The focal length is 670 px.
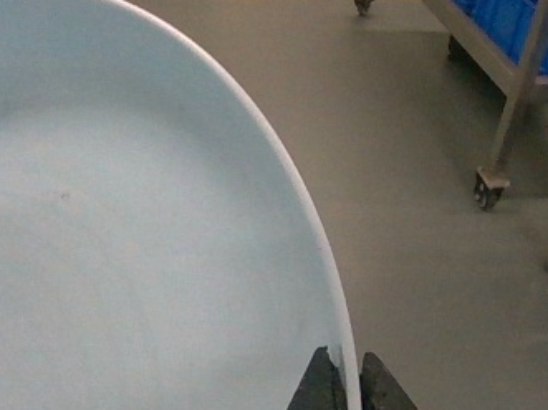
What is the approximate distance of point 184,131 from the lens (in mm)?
131

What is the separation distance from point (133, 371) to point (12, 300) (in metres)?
0.03

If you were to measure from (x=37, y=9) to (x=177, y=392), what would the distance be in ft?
0.27

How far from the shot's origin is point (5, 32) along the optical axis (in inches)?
5.58

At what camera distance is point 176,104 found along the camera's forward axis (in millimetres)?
130

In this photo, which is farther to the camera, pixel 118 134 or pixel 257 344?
pixel 118 134

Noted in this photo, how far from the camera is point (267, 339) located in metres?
0.11

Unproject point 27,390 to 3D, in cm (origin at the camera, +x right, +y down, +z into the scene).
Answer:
(-4.8, 3.6, 12.8)

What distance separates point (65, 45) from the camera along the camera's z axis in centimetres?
13.9

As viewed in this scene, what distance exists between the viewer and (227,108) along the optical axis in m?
0.12

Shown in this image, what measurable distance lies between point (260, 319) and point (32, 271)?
0.05m

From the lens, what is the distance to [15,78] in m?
0.15

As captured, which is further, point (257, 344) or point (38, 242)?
point (38, 242)

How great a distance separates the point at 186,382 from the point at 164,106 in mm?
54

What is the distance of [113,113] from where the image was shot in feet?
0.46

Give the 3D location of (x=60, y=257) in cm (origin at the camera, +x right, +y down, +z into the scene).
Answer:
(-4.4, 1.1, 13.8)

